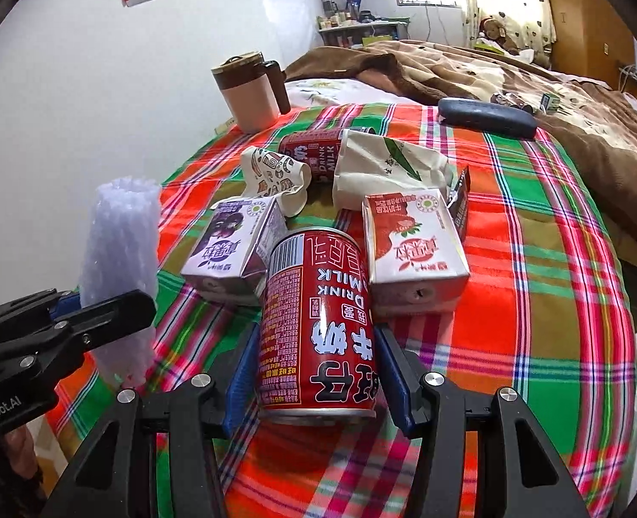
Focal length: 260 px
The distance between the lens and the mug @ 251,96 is 34.2 centimeters.
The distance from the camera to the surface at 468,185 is 18.3 centimeters.
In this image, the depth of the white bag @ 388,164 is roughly 16.9 centimeters.
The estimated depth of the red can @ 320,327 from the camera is 9.2 centimeters.
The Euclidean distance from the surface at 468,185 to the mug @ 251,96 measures 33.4 centimeters.
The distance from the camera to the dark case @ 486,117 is 25.2 centimeters.
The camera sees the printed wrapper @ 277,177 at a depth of 21.5 centimeters.
